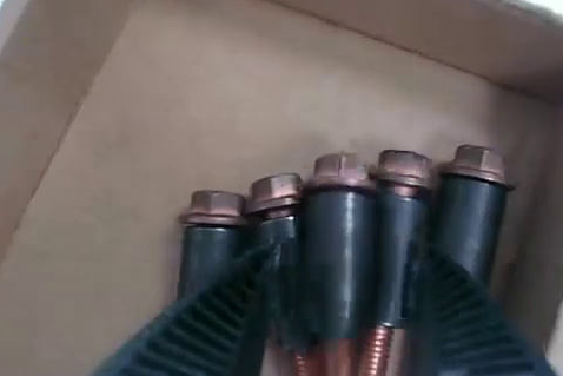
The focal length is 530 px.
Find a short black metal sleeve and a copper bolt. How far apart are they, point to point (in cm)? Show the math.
Short black metal sleeve: pixel (338, 245), depth ≈ 14.4 cm
Copper bolt: pixel (213, 206), depth ≈ 15.2 cm
Difference across the image ≈ 3.7 cm
Depth difference = 15.2 - 14.4 = 0.8 cm
Distance = sqrt(difference across the image^2 + depth difference^2) = sqrt(3.7^2 + 0.8^2) = 3.8 cm
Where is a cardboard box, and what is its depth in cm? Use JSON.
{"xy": [186, 39], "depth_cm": 17.8}
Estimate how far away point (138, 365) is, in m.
0.087
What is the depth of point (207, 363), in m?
0.092
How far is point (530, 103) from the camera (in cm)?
17.0
